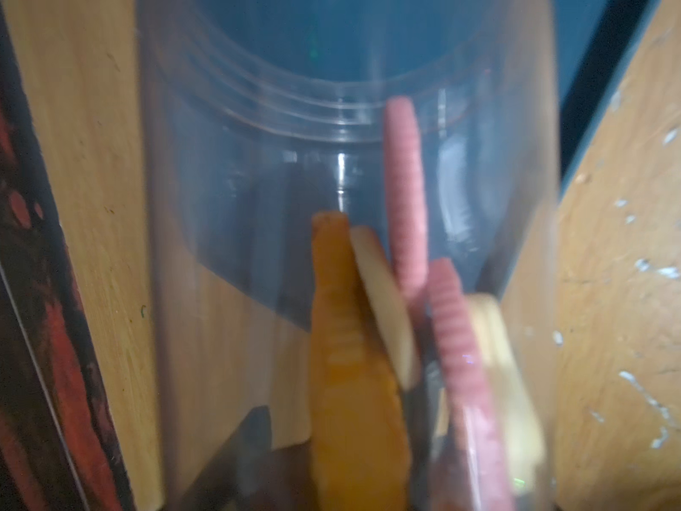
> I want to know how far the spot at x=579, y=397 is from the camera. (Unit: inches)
The depth is 4.8 inches.
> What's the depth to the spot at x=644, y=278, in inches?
I'd say 4.0 inches.
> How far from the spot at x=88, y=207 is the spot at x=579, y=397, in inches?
14.1 inches
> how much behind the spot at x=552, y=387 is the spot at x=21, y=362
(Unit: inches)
Estimated 7.3 inches.
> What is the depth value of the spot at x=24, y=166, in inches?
I'd estimate 11.0 inches.
